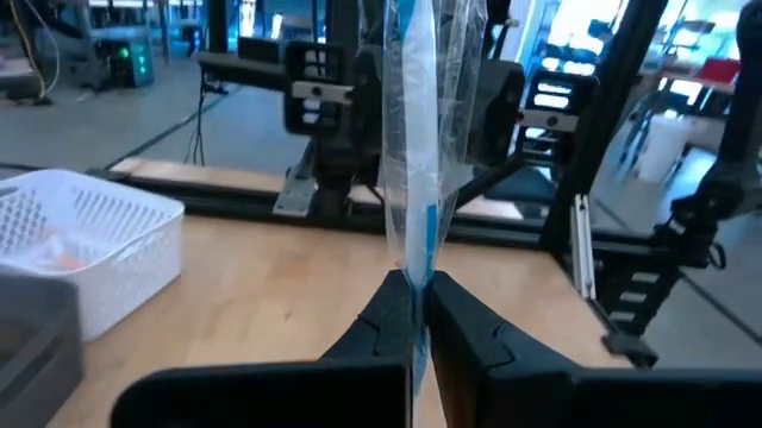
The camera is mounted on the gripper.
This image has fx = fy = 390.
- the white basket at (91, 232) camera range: 0.46 metres
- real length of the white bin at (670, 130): 0.59 metres
